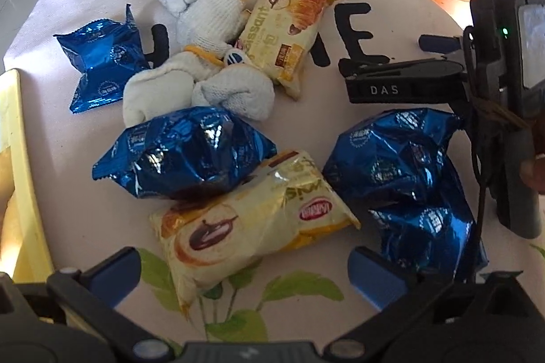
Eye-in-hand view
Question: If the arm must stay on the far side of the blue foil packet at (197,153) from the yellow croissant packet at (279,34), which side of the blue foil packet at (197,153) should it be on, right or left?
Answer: left

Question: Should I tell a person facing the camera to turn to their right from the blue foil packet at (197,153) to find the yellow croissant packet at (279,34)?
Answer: no

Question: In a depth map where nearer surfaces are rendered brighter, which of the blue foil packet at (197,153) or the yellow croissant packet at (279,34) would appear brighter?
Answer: the blue foil packet

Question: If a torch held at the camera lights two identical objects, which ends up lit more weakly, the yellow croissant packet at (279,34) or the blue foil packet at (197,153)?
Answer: the yellow croissant packet

